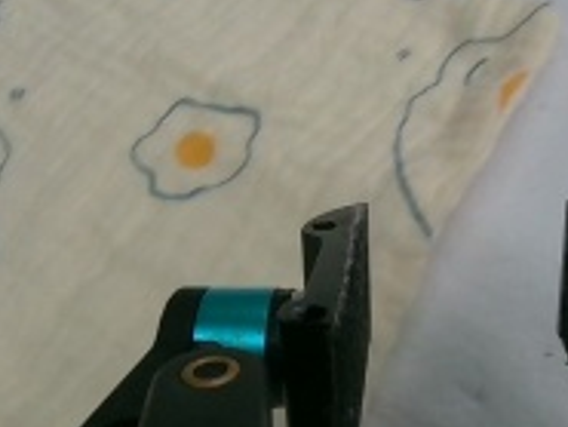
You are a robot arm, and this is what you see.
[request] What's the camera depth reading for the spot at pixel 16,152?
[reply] roughly 16.8 cm
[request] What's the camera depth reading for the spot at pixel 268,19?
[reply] roughly 18.3 cm
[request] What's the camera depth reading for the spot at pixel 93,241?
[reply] roughly 15.1 cm
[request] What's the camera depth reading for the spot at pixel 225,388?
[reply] roughly 6.7 cm
